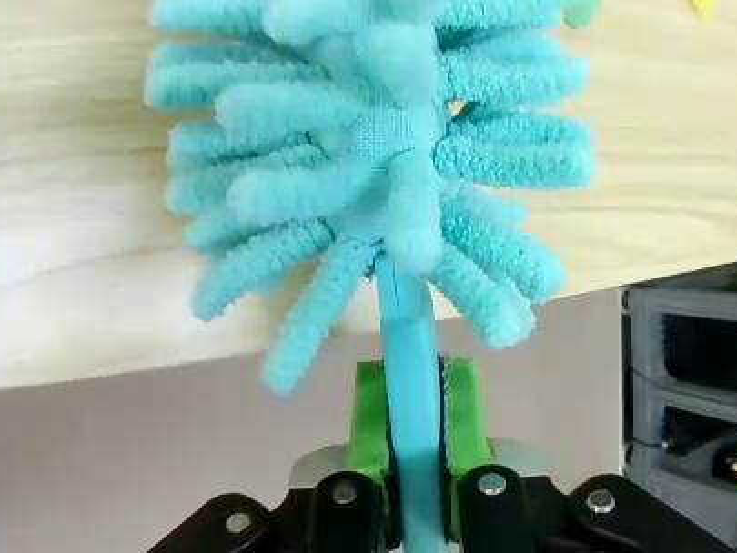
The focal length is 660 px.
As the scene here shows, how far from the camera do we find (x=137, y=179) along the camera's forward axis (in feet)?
0.495

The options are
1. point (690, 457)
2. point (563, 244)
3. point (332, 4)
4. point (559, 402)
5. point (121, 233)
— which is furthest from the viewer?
point (690, 457)

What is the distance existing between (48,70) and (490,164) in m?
0.105

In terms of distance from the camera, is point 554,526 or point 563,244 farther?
point 563,244

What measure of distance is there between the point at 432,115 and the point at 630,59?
0.154 meters

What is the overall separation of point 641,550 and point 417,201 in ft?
0.210

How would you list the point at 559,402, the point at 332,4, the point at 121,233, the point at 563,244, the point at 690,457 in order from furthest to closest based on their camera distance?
the point at 690,457 → the point at 559,402 → the point at 563,244 → the point at 121,233 → the point at 332,4

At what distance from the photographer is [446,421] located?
125 millimetres

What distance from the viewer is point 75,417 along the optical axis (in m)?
0.464

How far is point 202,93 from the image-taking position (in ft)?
0.345

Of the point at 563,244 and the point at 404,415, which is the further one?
the point at 563,244

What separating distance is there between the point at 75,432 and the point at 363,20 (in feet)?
1.514

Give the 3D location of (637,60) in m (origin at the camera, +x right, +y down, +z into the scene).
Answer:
(0.099, -0.079, 0.220)

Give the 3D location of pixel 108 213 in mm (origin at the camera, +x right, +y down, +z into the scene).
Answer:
(-62, -14, 149)

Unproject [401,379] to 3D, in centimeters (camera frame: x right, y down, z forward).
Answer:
(0.6, 1.9, 12.0)

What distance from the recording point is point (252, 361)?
0.522 metres

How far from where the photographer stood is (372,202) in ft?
0.342

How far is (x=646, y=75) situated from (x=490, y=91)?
14.9cm

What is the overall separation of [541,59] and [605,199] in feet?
0.396

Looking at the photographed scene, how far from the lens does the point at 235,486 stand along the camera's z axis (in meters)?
0.523

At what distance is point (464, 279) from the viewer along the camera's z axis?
4.33 inches

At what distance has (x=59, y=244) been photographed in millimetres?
144

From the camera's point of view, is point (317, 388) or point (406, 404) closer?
point (406, 404)
